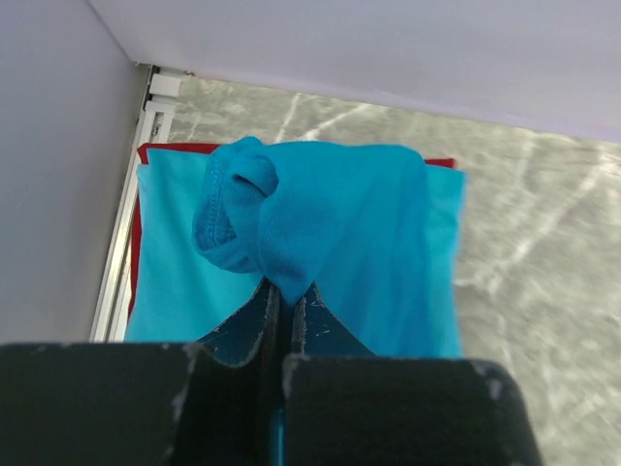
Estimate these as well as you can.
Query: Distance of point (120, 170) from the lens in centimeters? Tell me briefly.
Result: Estimated at 39.3 cm.
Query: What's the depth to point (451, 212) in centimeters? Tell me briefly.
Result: Roughly 28.5 cm.
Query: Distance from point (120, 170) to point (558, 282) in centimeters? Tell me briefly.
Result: That's roughly 44.1 cm.
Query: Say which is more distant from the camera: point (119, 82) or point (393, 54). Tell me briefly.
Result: Point (119, 82) is further.
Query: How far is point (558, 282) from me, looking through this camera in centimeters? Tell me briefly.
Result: About 34.4 cm from the camera.
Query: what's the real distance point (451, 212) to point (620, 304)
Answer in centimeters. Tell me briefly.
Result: It's about 20.1 cm.
